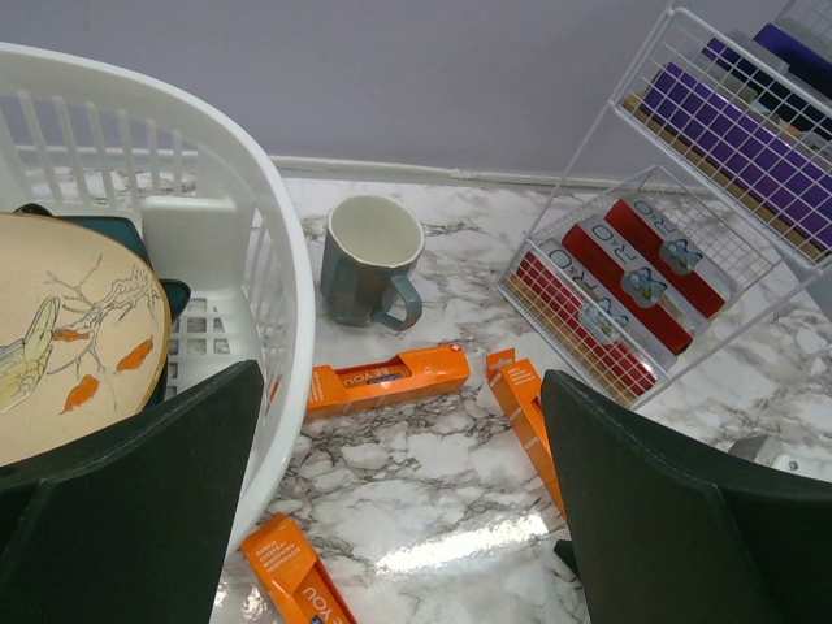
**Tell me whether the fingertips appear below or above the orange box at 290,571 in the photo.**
Above

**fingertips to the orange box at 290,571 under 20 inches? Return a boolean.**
True

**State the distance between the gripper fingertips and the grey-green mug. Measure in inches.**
12.0 inches

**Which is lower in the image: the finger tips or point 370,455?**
Point 370,455

